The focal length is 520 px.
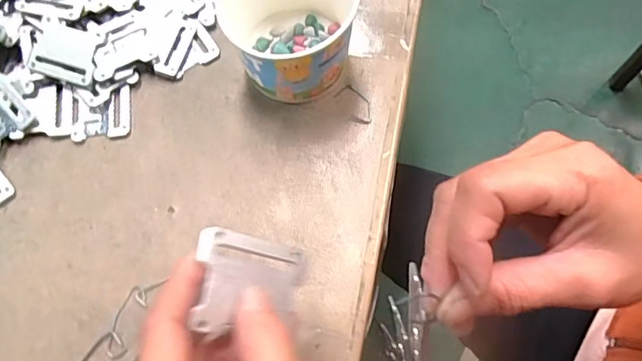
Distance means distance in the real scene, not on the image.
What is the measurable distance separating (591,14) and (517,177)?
1.43 metres

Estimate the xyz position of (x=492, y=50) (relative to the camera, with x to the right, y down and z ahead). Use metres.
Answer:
(0.447, -0.338, 1.343)

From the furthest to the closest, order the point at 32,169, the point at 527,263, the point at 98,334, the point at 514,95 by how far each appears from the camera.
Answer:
1. the point at 514,95
2. the point at 32,169
3. the point at 98,334
4. the point at 527,263

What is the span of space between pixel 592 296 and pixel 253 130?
0.26 m

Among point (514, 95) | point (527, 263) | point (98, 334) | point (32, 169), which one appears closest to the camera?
point (527, 263)

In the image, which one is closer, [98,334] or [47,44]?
[98,334]

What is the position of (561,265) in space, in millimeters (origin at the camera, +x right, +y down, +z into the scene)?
(90, 32, 194)

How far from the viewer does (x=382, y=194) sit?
1.203ft

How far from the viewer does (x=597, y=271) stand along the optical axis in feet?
0.62

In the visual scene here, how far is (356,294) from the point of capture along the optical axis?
342 millimetres

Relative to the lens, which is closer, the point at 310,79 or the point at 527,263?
the point at 527,263

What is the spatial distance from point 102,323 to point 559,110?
48.72 inches

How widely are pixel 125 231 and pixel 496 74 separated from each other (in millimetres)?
1158

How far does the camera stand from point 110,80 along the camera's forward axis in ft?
1.30

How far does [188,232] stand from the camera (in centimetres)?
35.9

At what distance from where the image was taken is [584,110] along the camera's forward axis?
1.30m

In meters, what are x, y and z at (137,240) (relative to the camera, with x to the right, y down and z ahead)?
(-0.128, 0.042, 0.362)

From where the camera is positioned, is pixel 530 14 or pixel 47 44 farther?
pixel 530 14

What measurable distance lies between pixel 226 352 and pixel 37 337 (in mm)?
188

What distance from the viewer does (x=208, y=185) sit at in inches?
14.70

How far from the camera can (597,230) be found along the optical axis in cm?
18.9

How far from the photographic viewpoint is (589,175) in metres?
0.18

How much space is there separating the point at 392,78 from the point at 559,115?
1049mm
